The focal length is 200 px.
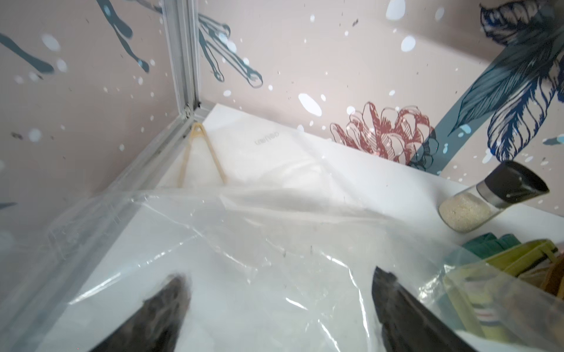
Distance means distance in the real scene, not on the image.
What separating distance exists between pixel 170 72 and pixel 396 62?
0.440 m

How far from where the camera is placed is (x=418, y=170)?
0.469 meters

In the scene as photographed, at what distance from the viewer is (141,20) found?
0.963ft

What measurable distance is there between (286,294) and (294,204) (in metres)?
0.124

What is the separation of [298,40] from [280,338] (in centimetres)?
43.2

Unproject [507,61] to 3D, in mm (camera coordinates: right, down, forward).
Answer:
(400, -183, 348)

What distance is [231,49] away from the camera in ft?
1.303

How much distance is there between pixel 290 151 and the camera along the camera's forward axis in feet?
1.320

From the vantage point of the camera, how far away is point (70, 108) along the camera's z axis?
23.3 cm

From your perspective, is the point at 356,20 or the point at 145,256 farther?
the point at 356,20

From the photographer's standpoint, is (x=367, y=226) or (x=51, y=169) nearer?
(x=51, y=169)

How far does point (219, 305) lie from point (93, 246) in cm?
16.0

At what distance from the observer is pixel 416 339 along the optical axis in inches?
2.55

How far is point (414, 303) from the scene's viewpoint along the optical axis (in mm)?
69

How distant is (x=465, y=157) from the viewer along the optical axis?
0.476 m

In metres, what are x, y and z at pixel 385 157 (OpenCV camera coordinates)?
(0.266, -0.033, 0.500)

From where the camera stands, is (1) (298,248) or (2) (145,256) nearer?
(2) (145,256)

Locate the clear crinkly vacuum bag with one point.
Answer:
(244,244)
